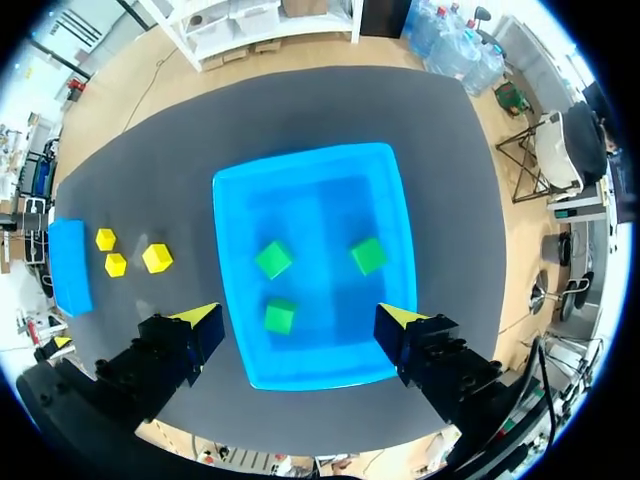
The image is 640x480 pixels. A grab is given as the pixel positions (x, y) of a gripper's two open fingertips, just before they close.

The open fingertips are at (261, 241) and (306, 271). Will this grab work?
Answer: No

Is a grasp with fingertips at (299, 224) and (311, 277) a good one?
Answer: No

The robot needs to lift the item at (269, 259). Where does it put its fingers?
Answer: [[270, 232], [293, 278]]

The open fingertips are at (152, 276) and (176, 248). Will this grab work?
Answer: Yes

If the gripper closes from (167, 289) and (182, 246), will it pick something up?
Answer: No

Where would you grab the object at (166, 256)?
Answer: [[153, 238], [169, 278]]

